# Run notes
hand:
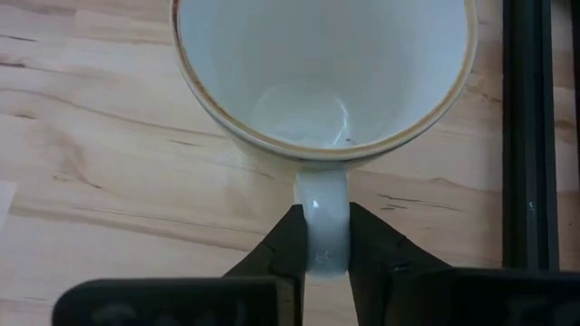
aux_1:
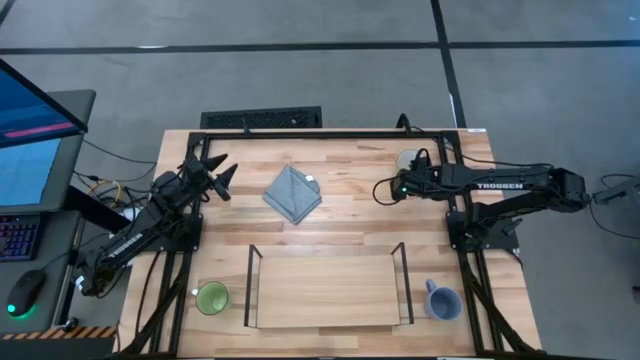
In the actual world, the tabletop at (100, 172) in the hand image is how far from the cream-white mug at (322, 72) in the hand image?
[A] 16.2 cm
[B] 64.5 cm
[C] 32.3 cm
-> A
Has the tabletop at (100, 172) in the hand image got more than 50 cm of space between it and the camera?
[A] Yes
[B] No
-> B
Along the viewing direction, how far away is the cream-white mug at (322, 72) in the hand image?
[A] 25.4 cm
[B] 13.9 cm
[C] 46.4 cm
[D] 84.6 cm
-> B
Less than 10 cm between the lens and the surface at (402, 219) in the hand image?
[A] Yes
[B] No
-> B
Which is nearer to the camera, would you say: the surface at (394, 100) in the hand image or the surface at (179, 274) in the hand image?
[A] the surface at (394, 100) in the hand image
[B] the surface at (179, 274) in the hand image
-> A
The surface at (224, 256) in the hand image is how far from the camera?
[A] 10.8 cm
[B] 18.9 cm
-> B
